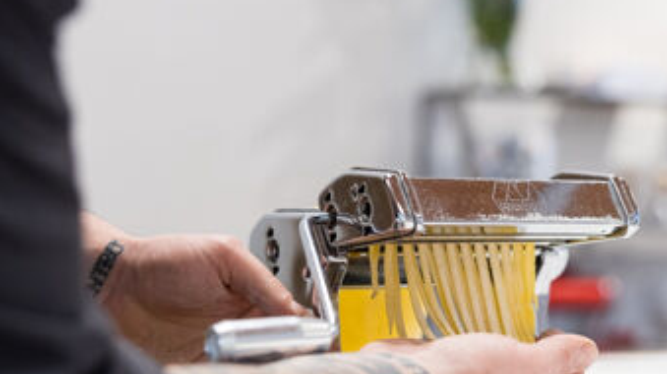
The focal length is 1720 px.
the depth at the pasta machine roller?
108.8 cm
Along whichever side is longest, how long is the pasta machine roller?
29.0 cm
